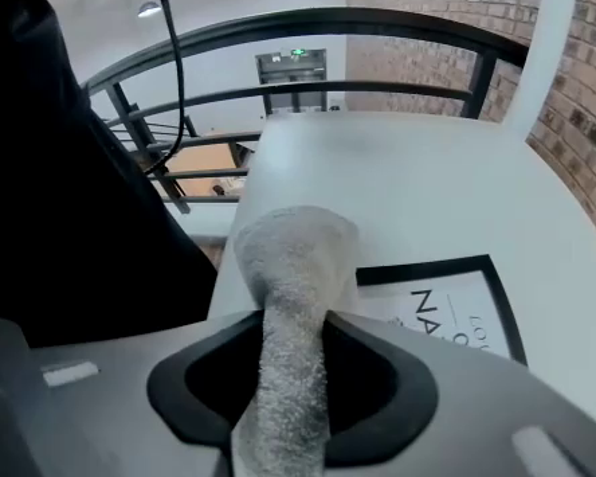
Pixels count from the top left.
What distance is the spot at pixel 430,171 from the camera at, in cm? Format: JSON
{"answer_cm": 24.4}

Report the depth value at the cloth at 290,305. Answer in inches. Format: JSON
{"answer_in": 4.0}

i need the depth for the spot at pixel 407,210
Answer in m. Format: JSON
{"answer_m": 0.210}

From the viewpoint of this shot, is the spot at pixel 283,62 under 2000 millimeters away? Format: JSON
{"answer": false}

